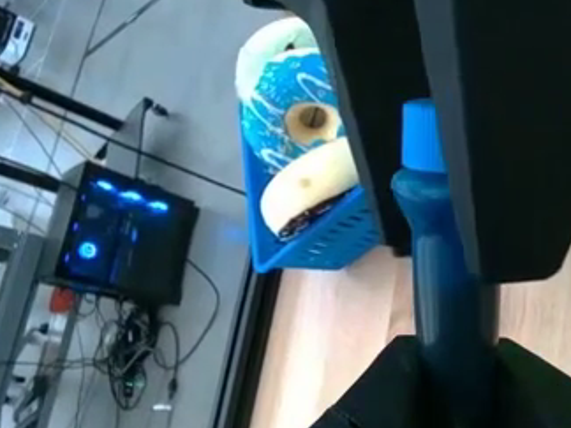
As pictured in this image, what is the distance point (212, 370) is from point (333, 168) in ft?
6.07

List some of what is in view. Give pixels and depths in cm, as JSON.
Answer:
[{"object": "slim blue tube", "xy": [436, 287], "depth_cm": 8.4}]

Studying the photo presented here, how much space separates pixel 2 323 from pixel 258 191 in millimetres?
2393

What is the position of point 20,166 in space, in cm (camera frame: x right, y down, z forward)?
(-115.1, -20.1, 282.2)

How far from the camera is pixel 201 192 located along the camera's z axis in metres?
2.55

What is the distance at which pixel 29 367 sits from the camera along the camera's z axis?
282.0cm

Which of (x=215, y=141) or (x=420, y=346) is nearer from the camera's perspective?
(x=420, y=346)

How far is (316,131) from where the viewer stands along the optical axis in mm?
359

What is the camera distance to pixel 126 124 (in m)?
3.24

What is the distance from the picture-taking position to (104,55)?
451.1cm

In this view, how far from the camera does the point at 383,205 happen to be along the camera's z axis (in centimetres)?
10.8

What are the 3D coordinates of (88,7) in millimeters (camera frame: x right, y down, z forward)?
(-1613, -1733, 5371)

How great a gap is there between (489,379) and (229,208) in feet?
7.33

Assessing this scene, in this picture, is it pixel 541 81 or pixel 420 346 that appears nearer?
pixel 541 81

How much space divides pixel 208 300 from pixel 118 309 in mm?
690

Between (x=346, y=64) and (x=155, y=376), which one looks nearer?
(x=346, y=64)

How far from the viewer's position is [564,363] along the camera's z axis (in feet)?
0.72

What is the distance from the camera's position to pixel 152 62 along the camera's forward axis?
363.6 cm
